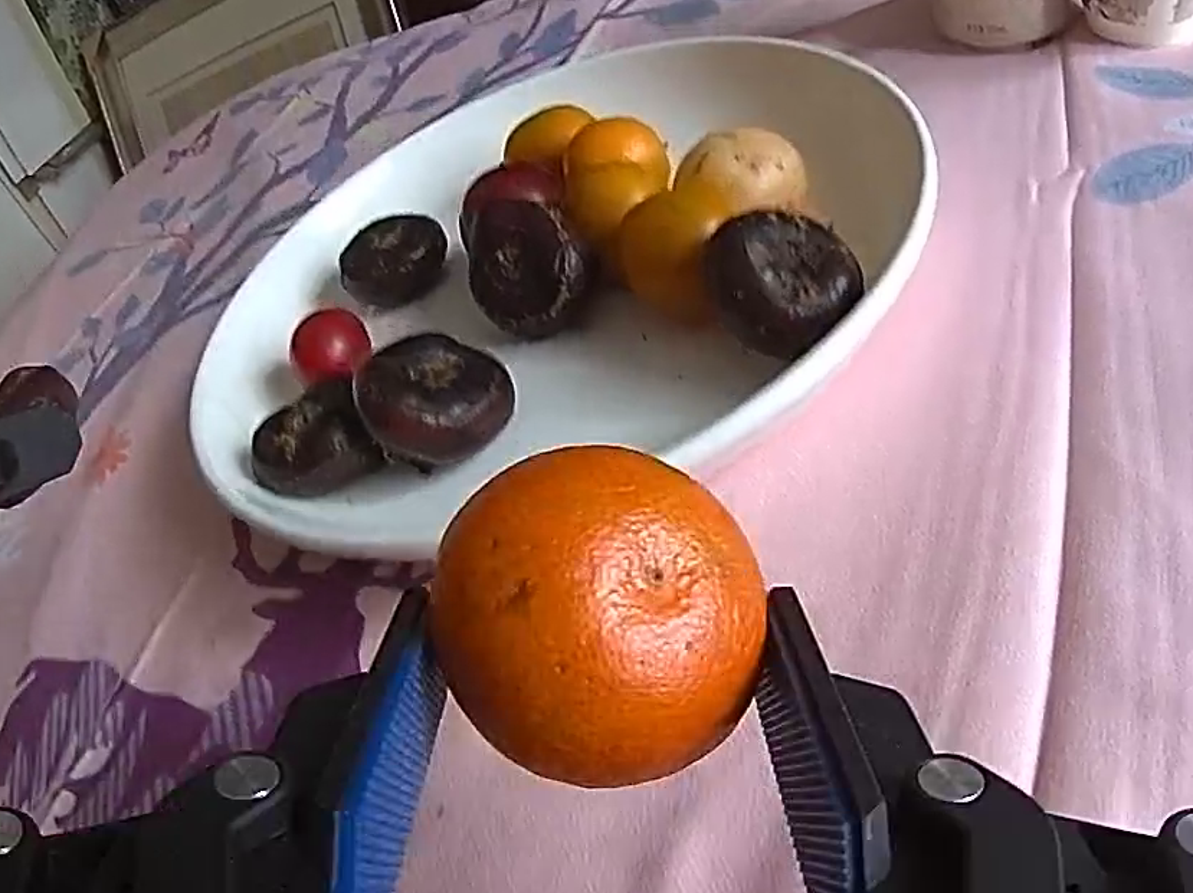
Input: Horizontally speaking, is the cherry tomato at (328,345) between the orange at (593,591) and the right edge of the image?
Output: No
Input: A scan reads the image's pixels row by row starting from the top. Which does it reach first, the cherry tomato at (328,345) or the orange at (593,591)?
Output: The cherry tomato
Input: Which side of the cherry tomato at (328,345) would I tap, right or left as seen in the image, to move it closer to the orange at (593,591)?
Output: Left
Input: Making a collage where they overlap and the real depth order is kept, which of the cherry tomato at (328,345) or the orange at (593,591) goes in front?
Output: The orange
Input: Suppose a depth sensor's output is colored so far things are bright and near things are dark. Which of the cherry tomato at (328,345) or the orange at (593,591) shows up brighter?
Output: The cherry tomato
